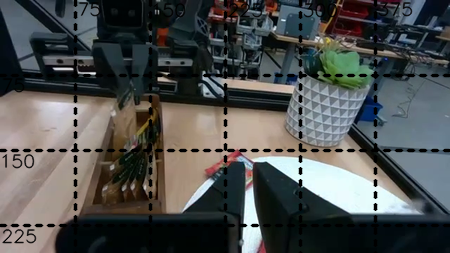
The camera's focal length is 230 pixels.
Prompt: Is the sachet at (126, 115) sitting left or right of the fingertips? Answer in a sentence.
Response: That's left.

